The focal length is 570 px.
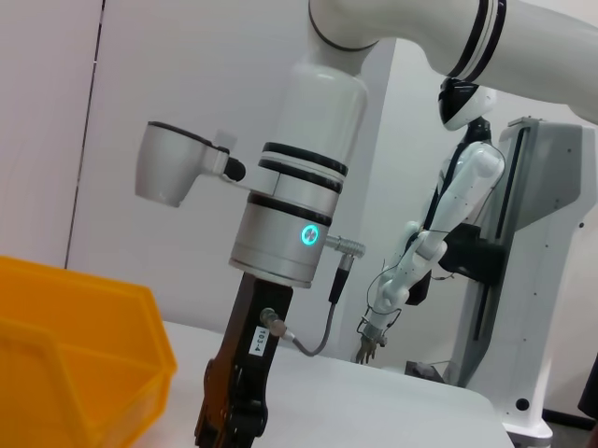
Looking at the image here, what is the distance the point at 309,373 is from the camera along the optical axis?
684mm

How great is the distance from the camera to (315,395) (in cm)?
62.0

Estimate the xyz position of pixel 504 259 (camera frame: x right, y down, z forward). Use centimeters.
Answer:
(71.0, 10.8, 192.8)

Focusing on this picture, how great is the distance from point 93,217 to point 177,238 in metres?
0.126

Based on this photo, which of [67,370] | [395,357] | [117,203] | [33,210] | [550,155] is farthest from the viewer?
[395,357]

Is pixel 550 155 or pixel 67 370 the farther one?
pixel 550 155

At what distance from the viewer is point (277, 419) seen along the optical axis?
54.6cm

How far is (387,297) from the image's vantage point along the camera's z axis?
1.908 metres

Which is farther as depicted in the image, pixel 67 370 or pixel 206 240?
pixel 206 240

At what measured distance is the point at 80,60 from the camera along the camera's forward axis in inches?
30.24

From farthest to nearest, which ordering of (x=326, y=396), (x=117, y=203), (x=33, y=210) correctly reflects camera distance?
(x=117, y=203), (x=33, y=210), (x=326, y=396)

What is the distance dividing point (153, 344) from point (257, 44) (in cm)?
46.8

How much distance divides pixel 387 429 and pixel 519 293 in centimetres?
149.7

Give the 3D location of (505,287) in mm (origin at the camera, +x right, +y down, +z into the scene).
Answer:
(709, 202, 1917)

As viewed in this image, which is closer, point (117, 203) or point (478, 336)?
point (117, 203)

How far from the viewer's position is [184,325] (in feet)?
2.577

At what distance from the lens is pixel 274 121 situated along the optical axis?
781mm

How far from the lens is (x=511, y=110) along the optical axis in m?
2.616

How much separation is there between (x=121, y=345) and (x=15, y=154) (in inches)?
12.58

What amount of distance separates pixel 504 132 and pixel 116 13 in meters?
1.648

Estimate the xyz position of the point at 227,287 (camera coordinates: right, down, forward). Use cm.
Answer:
(-9.3, 8.7, 80.7)

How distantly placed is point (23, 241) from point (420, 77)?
7.052 ft

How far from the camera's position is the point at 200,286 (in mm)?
811
